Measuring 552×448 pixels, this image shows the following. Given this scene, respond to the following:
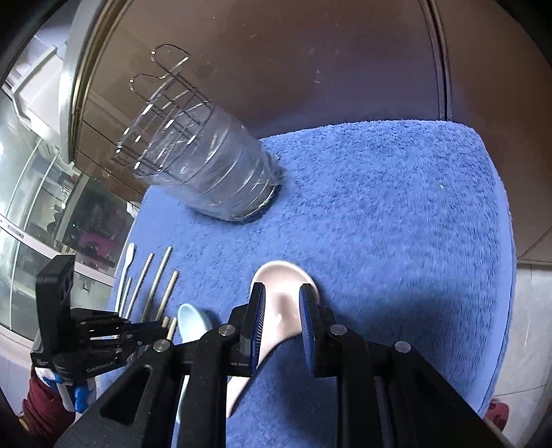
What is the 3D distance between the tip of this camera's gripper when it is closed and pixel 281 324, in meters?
0.025

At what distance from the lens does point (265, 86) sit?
0.588 feet

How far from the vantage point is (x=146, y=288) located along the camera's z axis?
26.3 centimetres

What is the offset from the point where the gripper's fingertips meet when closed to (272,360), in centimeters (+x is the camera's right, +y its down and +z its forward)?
(-0.8, 5.5, 0.5)

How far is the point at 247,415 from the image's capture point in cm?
12.1

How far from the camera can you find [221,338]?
7.0 cm

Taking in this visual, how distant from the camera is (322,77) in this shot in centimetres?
15.4

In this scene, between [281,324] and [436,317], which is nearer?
[436,317]

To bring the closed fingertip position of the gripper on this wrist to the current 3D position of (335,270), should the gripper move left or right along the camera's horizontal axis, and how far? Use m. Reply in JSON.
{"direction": "right", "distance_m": 0.036}

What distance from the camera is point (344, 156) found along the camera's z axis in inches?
6.92

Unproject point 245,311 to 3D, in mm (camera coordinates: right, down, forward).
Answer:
(-16, 34, 91)

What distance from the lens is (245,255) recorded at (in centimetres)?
18.8

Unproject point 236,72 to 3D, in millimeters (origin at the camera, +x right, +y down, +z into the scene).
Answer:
(-46, -165, 165)

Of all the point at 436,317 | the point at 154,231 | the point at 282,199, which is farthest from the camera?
the point at 154,231

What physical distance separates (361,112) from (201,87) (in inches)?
7.01

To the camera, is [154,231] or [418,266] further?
[154,231]

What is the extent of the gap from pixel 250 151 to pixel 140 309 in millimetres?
275

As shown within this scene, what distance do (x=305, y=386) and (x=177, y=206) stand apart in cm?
29.5

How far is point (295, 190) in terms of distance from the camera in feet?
0.618

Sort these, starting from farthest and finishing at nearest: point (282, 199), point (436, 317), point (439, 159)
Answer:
1. point (282, 199)
2. point (439, 159)
3. point (436, 317)

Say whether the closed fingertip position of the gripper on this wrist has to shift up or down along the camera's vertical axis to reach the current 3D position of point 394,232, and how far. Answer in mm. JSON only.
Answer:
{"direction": "up", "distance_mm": 38}

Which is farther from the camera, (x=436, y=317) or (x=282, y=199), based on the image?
(x=282, y=199)

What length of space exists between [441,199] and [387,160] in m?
0.056

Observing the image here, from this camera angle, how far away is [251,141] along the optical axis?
0.516 ft

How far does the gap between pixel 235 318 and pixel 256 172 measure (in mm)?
119

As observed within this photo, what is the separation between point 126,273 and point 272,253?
33.0 cm

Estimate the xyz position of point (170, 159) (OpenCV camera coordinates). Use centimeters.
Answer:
(-7.9, -5.4, 13.1)
